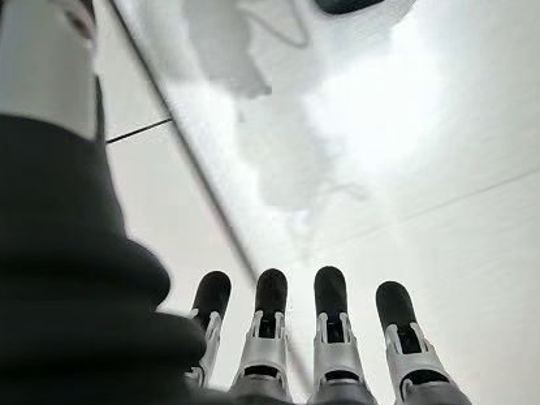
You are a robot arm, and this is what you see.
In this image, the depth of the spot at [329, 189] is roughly 64.1cm.
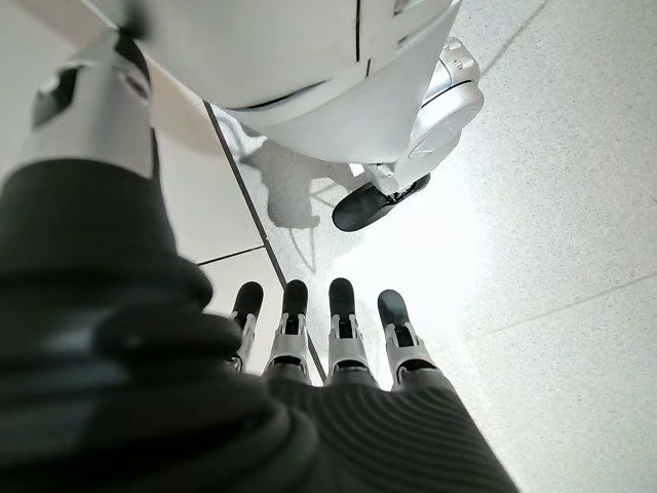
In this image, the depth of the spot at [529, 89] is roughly 54.7cm.
